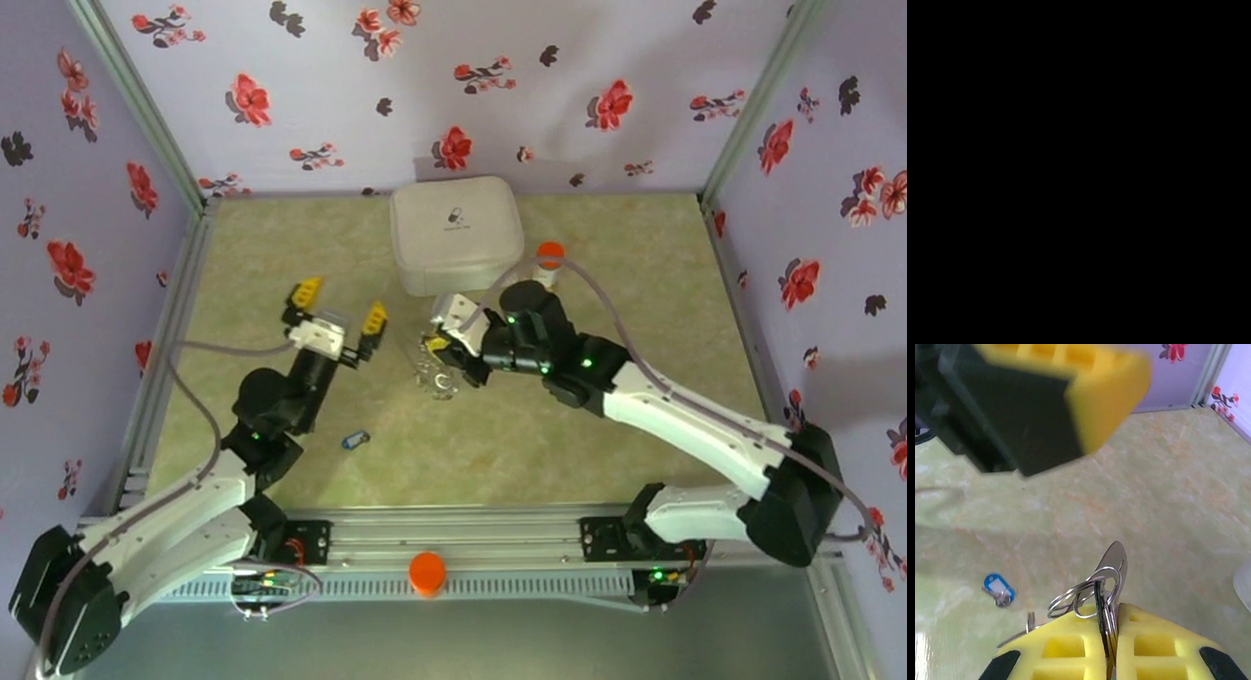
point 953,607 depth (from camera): 33.8 centimetres
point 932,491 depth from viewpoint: 45.2 centimetres
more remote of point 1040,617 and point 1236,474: point 1236,474
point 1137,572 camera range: 38.1 centimetres
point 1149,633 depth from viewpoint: 7.0 centimetres
